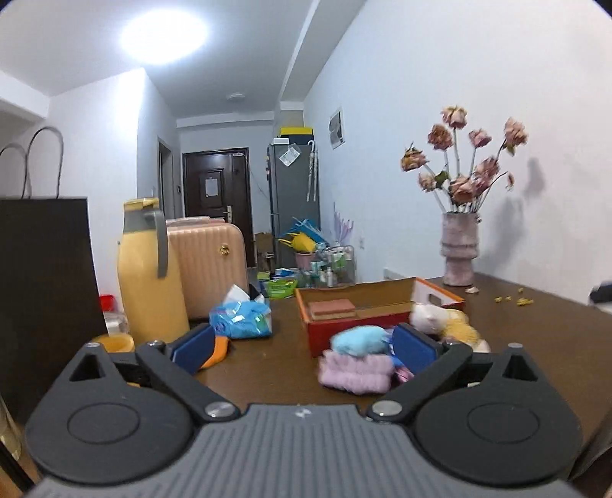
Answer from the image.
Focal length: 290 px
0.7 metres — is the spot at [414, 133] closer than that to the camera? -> No.
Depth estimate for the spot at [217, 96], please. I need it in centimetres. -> It's about 349.6 centimetres away.
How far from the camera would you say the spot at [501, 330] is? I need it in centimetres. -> Its depth is about 49.4 centimetres.
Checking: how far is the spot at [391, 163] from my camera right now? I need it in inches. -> I'd estimate 63.8 inches.
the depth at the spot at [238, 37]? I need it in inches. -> About 82.8 inches.
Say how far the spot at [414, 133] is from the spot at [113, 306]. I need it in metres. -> That's roughly 3.012 metres.
